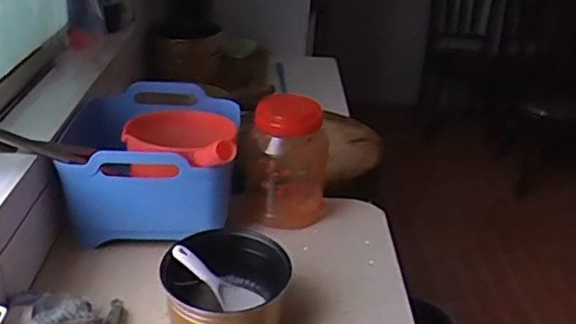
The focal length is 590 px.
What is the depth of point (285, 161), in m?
1.034
